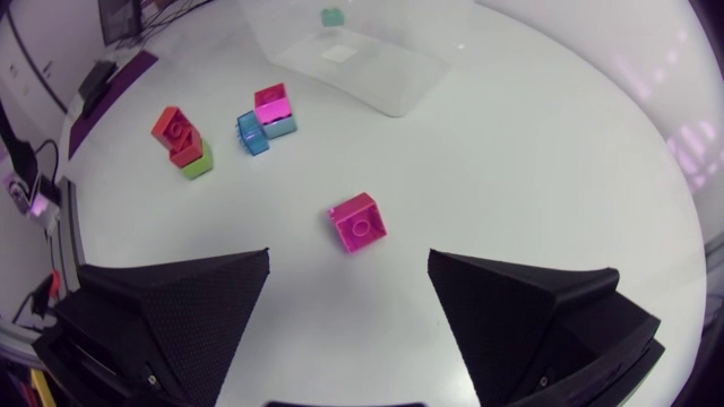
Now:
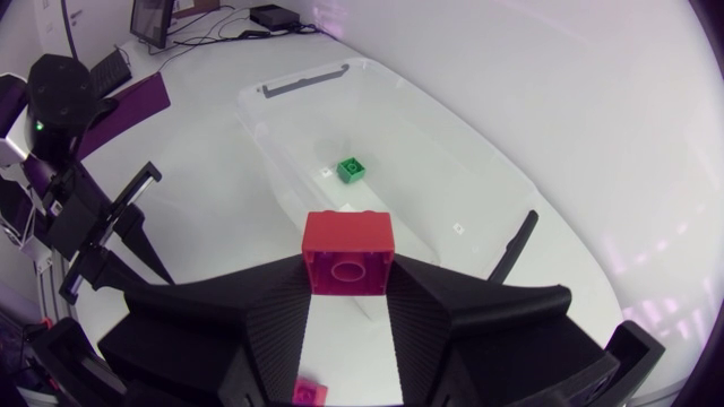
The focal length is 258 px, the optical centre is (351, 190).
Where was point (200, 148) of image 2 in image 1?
[193, 64]
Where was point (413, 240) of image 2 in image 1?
[418, 57]
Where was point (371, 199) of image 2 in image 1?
[362, 38]
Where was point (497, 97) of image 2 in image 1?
out of view
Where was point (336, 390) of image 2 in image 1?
hidden
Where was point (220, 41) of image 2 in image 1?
[192, 9]
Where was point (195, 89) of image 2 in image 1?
[179, 40]
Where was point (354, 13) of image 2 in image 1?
out of view
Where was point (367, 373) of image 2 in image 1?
[406, 175]
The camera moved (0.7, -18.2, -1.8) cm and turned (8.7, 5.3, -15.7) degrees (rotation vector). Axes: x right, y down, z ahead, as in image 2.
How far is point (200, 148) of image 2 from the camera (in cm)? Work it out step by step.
Match in image 1: (193, 64)
Lens distortion: too large to triangulate
Depth ≈ 40.7 cm
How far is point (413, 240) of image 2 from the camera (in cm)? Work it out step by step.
Match in image 1: (418, 57)
Lens distortion: too large to triangulate
Depth ≈ 36.2 cm
